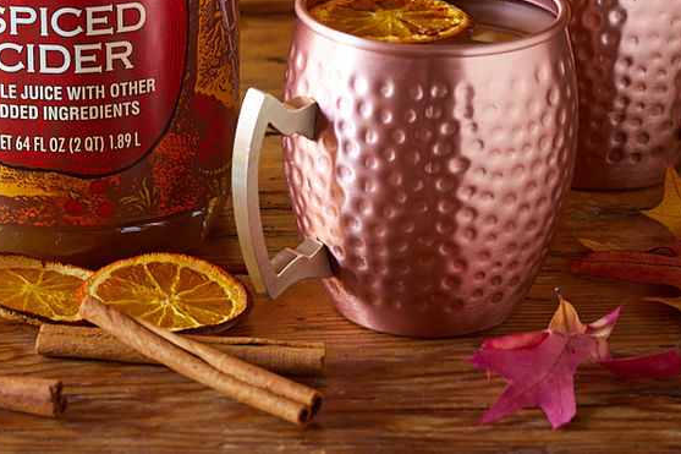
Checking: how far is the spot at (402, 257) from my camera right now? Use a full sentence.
Seen from the camera, the spot at (402, 257) lies at a depth of 30.9 inches.
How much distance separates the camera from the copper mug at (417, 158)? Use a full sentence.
The depth of the copper mug at (417, 158) is 30.3 inches.
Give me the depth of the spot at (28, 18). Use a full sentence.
The range from the camera to the spot at (28, 18) is 32.1 inches.
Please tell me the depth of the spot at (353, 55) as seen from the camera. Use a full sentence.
The camera sees the spot at (353, 55) at a depth of 30.4 inches.
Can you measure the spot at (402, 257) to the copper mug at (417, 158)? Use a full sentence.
Measured in 3D, the distance from the spot at (402, 257) to the copper mug at (417, 158) is 1.4 inches.
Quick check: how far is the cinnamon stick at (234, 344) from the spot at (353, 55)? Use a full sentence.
The straight-line distance between the cinnamon stick at (234, 344) and the spot at (353, 55) is 3.9 inches.
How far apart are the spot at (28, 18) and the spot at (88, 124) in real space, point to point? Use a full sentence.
The distance of the spot at (28, 18) from the spot at (88, 124) is about 1.6 inches.
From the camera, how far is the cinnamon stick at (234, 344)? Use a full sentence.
The cinnamon stick at (234, 344) appears at a camera distance of 31.1 inches.
